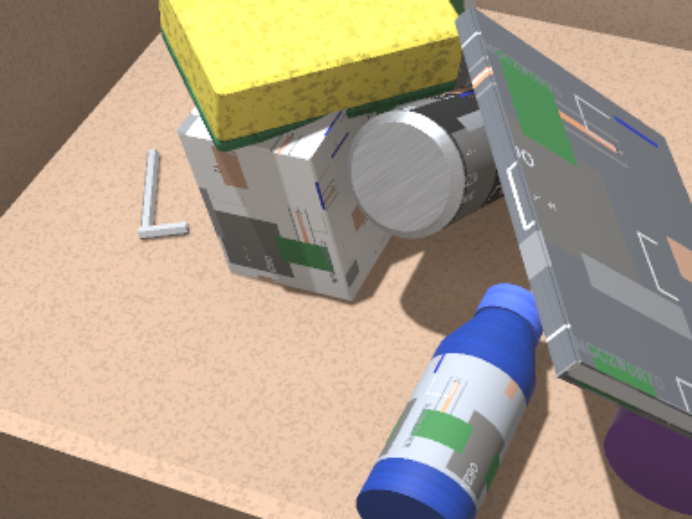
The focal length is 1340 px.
Along the camera's viewing axis, the hex key seen at (150, 204) is 67.8 cm out.
The can seen at (424, 164) lies at roughly 53.8 cm from the camera.
Seen from the camera, the sponge seen at (309, 33) lies at a depth of 55.5 cm.
Between the surface at (231, 460) and the surface at (655, 6), the object deeper in the scene is the surface at (655, 6).
The depth of the surface at (181, 105) is 73.4 cm.
From the lens, the surface at (496, 179) is about 56.7 cm away.
The depth of the surface at (47, 42) is 69.4 cm.
